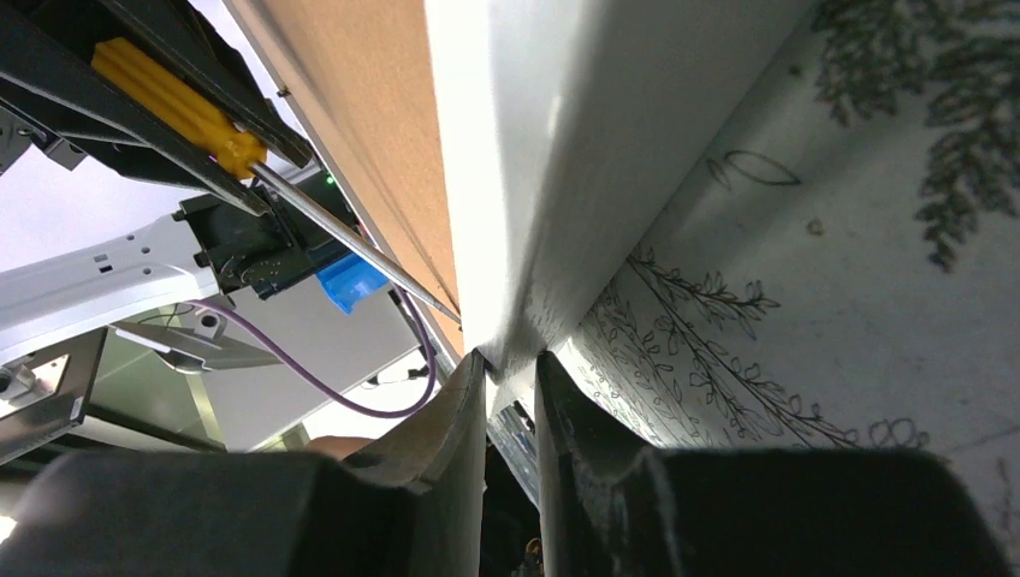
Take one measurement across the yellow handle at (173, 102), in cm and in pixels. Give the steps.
Physical size ≈ 6.1 cm
Endpoints: (97, 44), (252, 162)
Size in the image = √((252 − 97)² + (162 − 44)²) = 195 px
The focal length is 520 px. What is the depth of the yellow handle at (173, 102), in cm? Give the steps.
Distance = focal length × physical size / size in the image = 520 × 6.1 / 195 = 16.3 cm
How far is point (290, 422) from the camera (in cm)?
223.3
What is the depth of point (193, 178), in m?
0.188
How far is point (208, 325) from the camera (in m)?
0.976
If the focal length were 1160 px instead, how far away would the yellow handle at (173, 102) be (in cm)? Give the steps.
Distance = focal length × physical size / size in the image = 1160 × 6.1 / 195 = 36.3 cm
